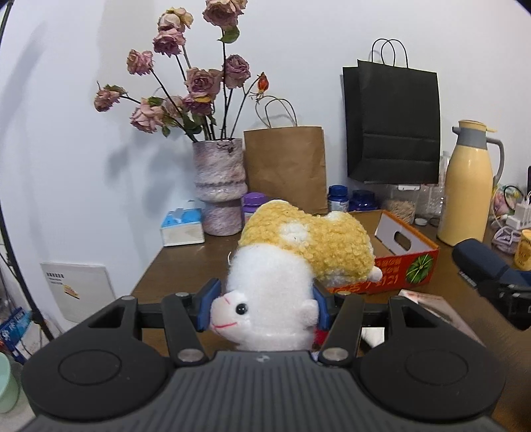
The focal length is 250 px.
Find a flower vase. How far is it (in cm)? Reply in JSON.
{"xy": [218, 161], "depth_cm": 54.0}
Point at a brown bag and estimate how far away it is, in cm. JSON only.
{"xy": [284, 159], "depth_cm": 59.7}
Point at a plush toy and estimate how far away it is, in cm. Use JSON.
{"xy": [268, 309], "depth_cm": 11.0}
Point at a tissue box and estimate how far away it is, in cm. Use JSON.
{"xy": [181, 227], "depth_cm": 55.5}
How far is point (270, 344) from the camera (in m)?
0.102
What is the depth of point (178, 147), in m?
0.648
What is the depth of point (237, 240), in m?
0.594
